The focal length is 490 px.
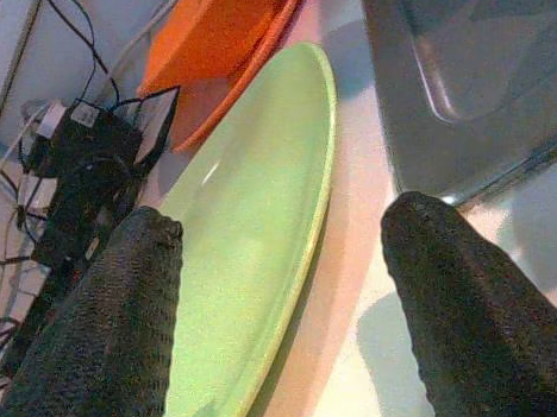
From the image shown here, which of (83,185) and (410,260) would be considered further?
(83,185)

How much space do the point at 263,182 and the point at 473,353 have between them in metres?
0.179

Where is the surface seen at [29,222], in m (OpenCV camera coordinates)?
(-0.352, 0.021, 0.653)

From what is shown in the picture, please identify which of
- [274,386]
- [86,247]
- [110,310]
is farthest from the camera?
[86,247]

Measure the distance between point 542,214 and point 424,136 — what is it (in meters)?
0.051

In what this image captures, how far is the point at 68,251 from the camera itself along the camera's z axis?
0.472 m

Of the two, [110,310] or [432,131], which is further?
[432,131]

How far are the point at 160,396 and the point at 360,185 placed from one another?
0.388ft

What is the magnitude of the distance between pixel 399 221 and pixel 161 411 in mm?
57

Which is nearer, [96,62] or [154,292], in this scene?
[154,292]

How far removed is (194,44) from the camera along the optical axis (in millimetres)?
318

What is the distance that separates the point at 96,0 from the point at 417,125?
0.515 m

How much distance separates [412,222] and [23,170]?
65.5cm

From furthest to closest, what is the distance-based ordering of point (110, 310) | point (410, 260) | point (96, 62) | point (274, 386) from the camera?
point (96, 62)
point (274, 386)
point (410, 260)
point (110, 310)

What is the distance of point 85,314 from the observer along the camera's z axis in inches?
2.68

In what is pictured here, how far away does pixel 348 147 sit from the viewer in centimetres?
19.8

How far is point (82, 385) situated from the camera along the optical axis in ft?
0.195

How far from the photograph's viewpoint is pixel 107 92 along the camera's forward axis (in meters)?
0.639

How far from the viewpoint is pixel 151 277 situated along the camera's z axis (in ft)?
0.262

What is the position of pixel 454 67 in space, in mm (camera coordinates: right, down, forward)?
(58, -47, 162)

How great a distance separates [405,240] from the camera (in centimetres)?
9.5

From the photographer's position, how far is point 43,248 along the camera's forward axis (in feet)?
1.513

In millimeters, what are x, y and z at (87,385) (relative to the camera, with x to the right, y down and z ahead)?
(-24, 22, 59)
